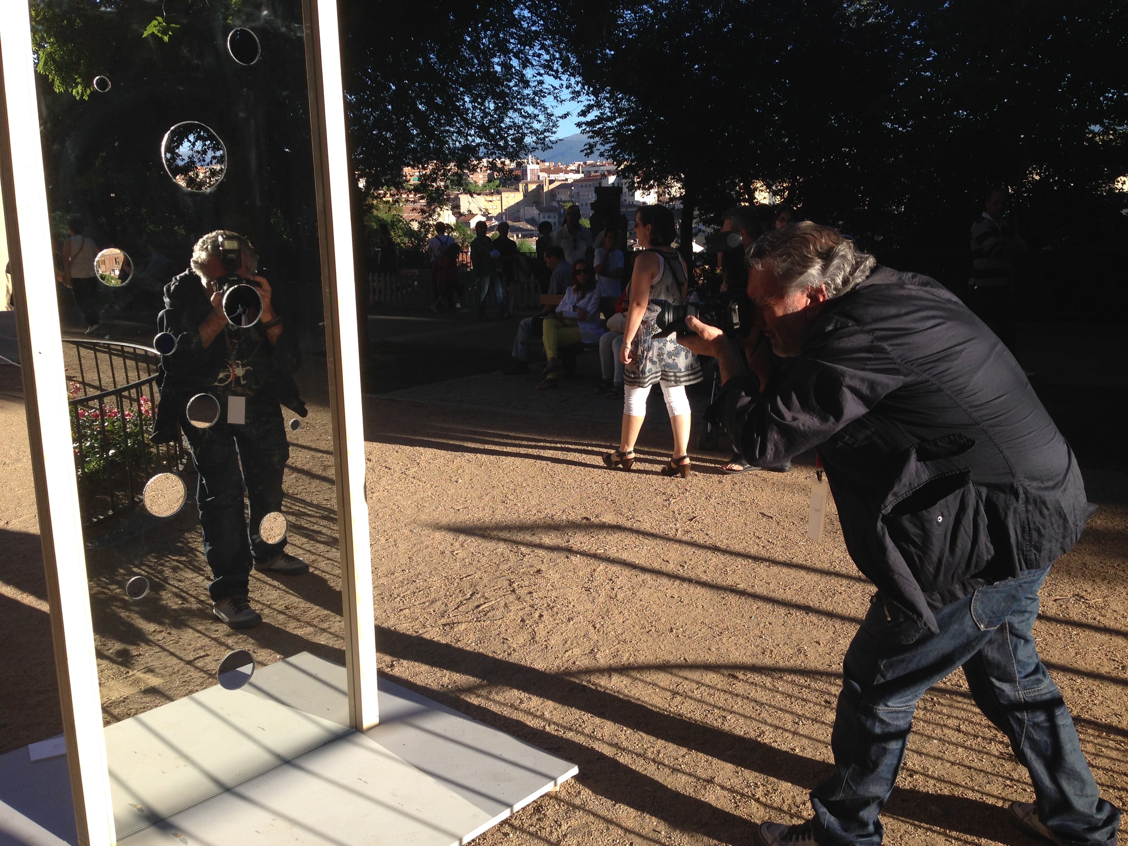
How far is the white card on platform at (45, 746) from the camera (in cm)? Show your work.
Endpoints: (28, 754), (66, 744)
Real size ≈ 12.5 cm
Apparent size = sqrt((66 - 28)^2 + (754 - 744)^2) = 39 px
Focal length ≈ 930 px
Depth = focal length * real size / apparent size = 930 * 12.5 / 39 = 298.1 cm
